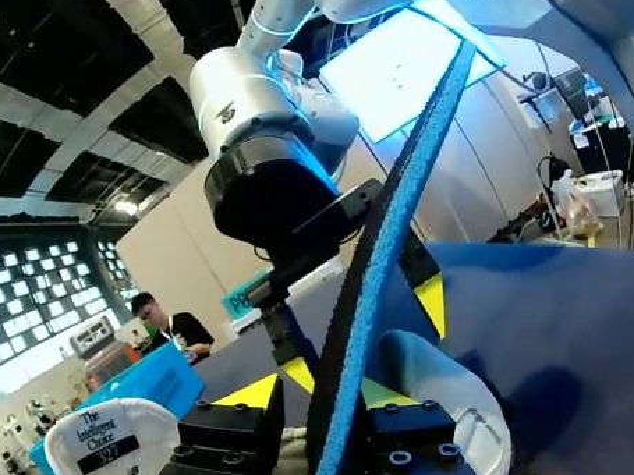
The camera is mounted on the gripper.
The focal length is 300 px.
The depth at the spot at <353, 78> is 1.7 m.
The spot at <351, 91> sits 1.8 m from the camera.
Relative to the camera, the spot at <149, 245> is deeper than the spot at <123, 431> by 2.2 m.
The range from the camera to the spot at <505, 212> is 2.1 m.
